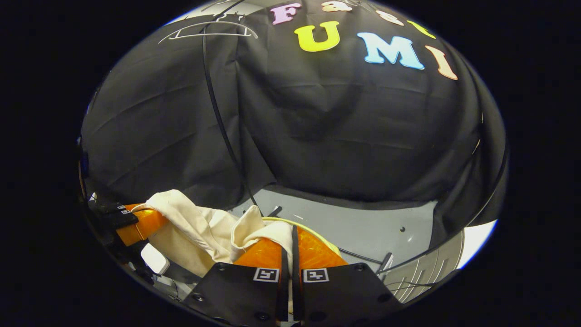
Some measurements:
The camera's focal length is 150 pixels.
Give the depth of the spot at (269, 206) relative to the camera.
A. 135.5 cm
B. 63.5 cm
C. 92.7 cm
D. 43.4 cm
C. 92.7 cm
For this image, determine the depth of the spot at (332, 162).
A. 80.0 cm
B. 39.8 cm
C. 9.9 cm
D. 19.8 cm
A. 80.0 cm
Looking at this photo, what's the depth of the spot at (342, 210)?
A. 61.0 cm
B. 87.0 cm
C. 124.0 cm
B. 87.0 cm
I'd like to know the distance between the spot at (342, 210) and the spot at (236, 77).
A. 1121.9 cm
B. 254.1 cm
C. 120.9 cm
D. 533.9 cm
C. 120.9 cm
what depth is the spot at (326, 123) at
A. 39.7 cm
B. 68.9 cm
B. 68.9 cm
